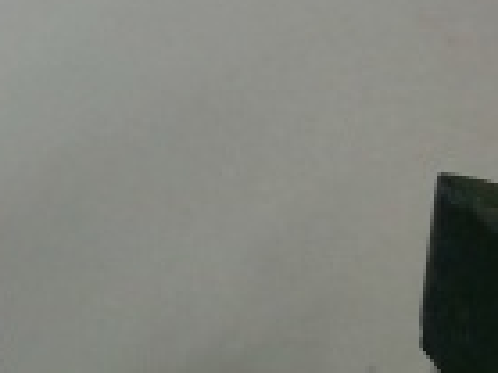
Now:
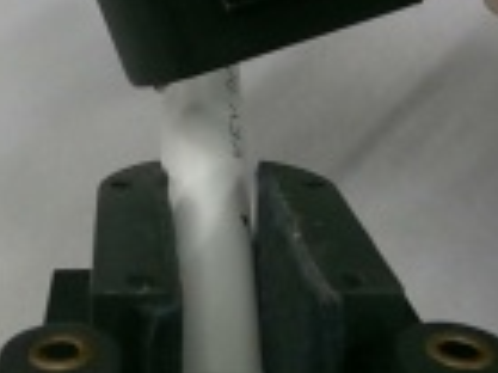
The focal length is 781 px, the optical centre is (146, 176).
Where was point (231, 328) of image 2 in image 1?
out of view
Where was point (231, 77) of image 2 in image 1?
out of view
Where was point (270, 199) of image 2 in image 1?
on the gripper
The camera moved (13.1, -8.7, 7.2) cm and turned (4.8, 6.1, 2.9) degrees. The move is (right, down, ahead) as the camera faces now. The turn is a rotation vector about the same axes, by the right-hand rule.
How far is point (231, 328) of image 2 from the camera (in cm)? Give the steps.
Same point in image 1: out of view, so can't triangulate
Depth ≈ 8.8 cm
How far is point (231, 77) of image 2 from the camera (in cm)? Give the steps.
Same point in image 1: out of view, so can't triangulate
Depth ≈ 10.8 cm
